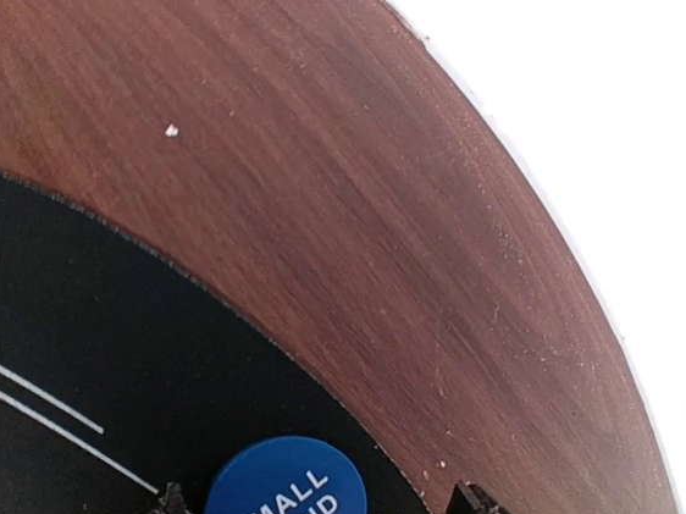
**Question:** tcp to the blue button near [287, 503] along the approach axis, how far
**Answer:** 0.7 centimetres.

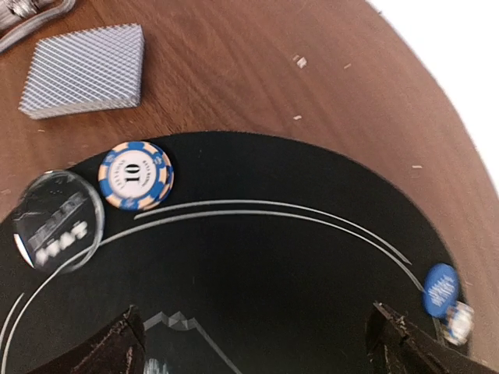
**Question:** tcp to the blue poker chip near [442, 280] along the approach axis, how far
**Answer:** 7.2 centimetres.

